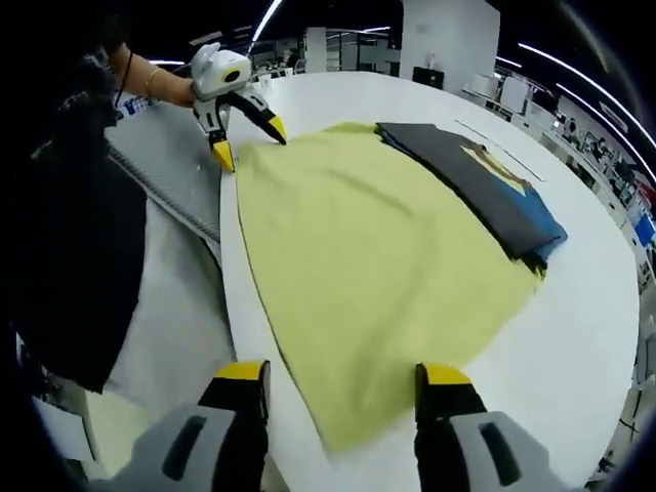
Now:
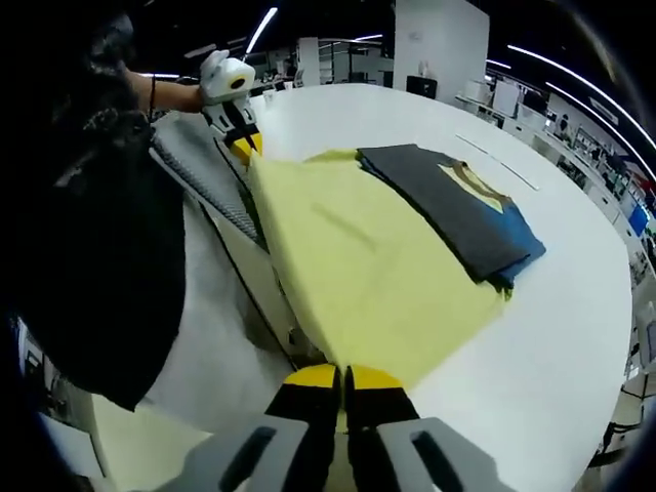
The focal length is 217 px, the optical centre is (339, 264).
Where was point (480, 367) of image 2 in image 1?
hidden
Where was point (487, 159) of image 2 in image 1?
[494, 148]
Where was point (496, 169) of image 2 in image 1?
[503, 159]
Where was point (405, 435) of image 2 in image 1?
on the gripper
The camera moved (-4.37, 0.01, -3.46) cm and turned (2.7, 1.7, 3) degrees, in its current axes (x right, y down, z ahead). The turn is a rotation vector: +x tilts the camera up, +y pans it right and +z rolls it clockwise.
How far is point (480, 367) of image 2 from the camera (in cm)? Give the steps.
Match in image 1: hidden, so can't triangulate
Depth by eye ~ 14.2 cm
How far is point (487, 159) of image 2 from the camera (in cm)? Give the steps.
Match in image 1: (494, 148)
Lens distortion: too large to triangulate
Depth by eye ~ 40.7 cm
